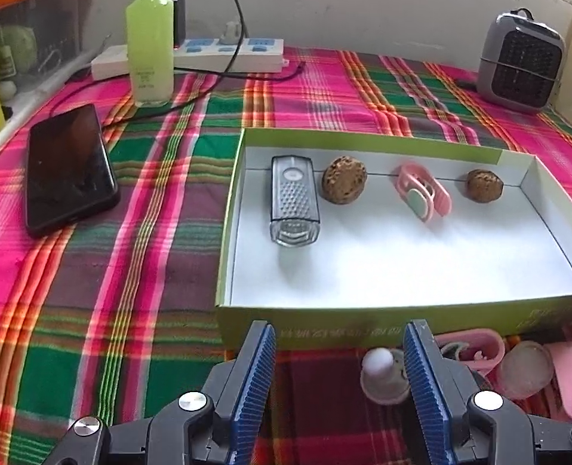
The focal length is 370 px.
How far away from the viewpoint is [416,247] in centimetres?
21.7

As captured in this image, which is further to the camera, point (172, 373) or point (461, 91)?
point (461, 91)

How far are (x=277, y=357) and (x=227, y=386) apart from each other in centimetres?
8.1

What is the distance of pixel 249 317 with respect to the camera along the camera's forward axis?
0.479 ft

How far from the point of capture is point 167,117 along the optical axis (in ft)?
1.075

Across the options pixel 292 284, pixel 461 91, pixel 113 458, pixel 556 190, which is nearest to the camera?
pixel 113 458

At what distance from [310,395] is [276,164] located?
0.469ft

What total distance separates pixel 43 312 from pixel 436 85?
50.3 centimetres

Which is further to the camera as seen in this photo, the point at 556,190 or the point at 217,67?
the point at 217,67

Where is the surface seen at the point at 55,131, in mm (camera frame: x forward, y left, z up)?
(281, 214, 90)

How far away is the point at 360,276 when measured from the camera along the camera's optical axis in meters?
0.200

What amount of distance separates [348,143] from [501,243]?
0.424 feet

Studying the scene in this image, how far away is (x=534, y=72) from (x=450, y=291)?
38.2 cm

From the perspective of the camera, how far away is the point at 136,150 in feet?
0.932

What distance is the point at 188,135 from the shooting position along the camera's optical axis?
0.984 feet

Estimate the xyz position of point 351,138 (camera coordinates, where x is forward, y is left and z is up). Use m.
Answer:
(0.249, -0.045, 0.066)

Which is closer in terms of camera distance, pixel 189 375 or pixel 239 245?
pixel 189 375

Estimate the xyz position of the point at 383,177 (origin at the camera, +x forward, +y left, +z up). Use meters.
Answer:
(0.265, -0.072, 0.041)

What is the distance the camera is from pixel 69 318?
0.563ft

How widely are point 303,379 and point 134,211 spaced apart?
0.155 metres

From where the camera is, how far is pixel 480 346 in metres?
0.156

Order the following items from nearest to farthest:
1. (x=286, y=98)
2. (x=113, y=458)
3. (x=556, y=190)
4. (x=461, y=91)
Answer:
(x=113, y=458), (x=556, y=190), (x=286, y=98), (x=461, y=91)

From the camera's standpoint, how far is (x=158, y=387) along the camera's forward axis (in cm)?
15.1
